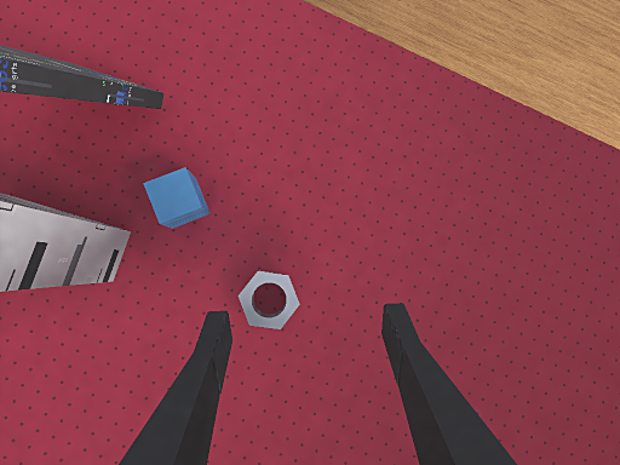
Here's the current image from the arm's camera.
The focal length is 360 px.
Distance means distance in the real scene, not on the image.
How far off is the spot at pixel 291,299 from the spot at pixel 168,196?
~9.3 cm.
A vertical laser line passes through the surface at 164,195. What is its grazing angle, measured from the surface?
~90°.
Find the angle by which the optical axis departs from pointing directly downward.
~7°.
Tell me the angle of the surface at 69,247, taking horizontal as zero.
~90°.
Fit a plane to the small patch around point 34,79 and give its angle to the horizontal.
~90°.
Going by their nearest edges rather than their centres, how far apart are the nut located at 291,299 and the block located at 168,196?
~4.9 cm.
